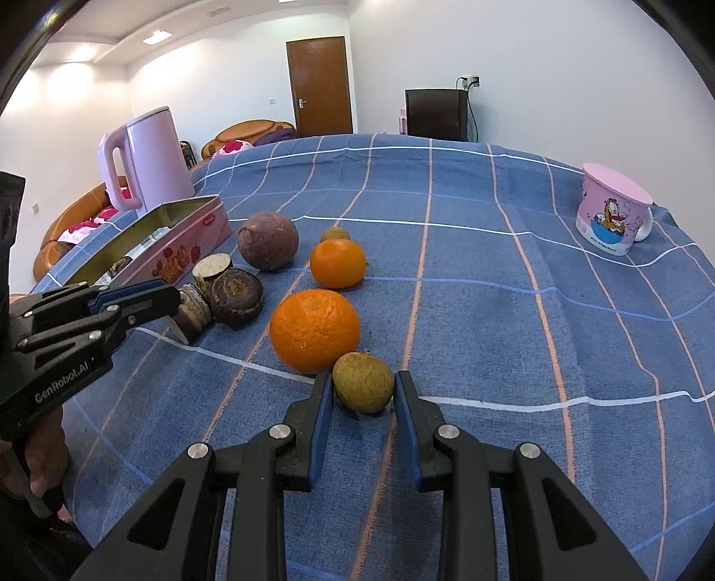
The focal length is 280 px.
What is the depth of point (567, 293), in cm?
17.0
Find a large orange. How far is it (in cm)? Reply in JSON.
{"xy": [313, 327], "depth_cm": 12.4}
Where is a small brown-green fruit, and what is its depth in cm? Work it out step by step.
Location: (363, 380)
Endpoints: (333, 382), (394, 382)
Size in pixels = 394 - 333 = 61 px
Actual size ~ 2.5 cm
Distance from the camera = focal length * actual size / size in pixels = 280 * 2.5 / 61 = 11.5 cm
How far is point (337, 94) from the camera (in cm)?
324.5
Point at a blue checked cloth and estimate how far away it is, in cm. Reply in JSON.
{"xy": [535, 335], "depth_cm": 14.3}
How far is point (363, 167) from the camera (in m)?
0.358
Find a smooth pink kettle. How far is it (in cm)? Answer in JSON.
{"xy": [150, 164], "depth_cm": 33.5}
